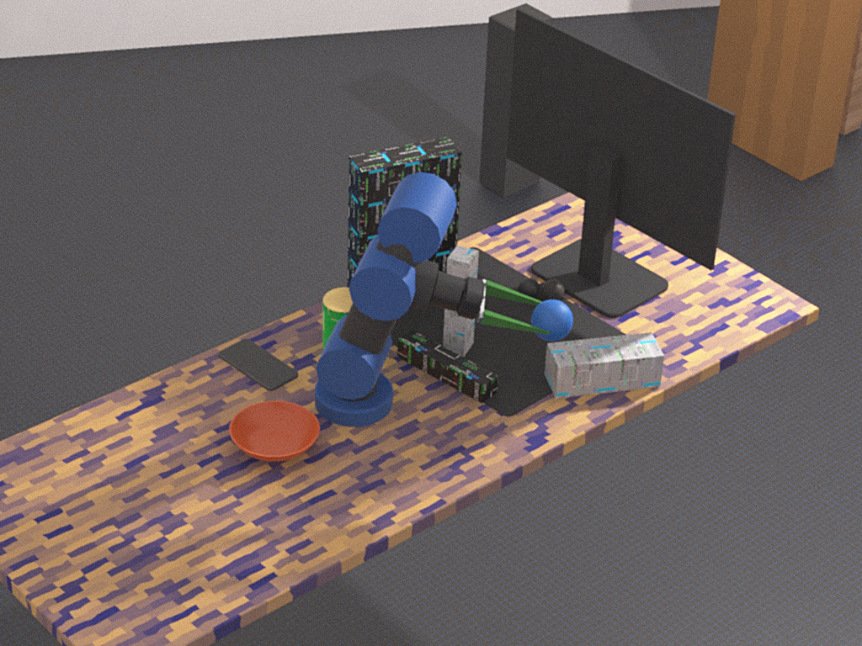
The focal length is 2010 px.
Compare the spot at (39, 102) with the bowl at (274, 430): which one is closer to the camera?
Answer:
The bowl at (274, 430)
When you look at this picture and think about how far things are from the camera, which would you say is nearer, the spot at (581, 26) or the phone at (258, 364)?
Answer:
The phone at (258, 364)
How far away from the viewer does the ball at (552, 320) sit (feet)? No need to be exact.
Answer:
10 ft
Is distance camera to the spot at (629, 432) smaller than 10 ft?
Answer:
No
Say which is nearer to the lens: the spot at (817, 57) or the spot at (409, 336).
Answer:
The spot at (409, 336)
